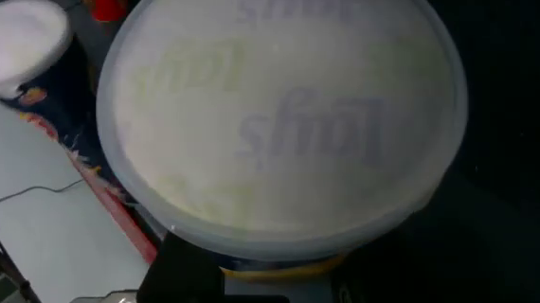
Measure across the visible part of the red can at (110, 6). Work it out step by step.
Actual span ≈ 6.0 cm
Opposite edges: (88, 6), (127, 6)
Span in pixels = 127 − 88 = 39 px
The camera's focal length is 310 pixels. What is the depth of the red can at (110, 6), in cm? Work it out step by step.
Depth = focal length × actual span / span in pixels = 310 × 6.0 / 39 = 47.7 cm
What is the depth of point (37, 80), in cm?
16.3
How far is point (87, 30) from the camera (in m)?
0.518
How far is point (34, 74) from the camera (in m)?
0.161
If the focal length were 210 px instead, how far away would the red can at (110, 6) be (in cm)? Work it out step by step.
Depth = focal length × actual span / span in pixels = 210 × 6.0 / 39 = 32.3 cm
